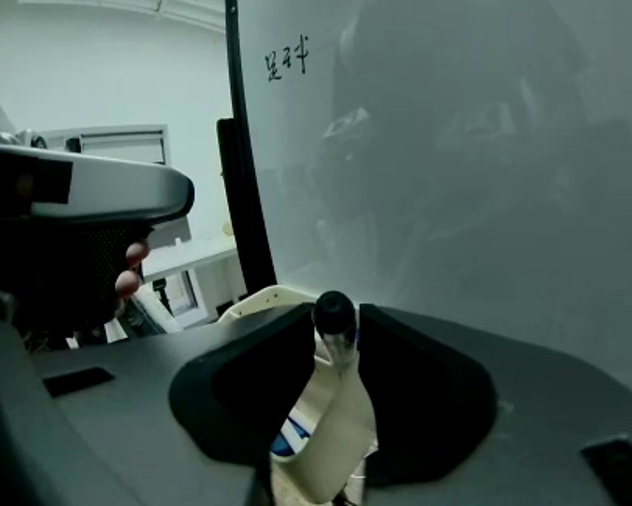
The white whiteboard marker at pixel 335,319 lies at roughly 0.096 meters from the camera.
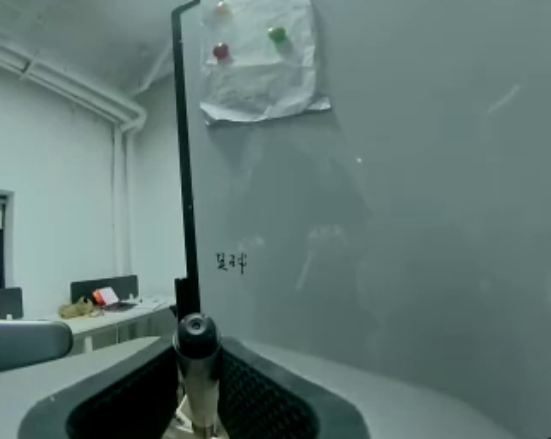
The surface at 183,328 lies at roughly 0.091 meters from the camera.
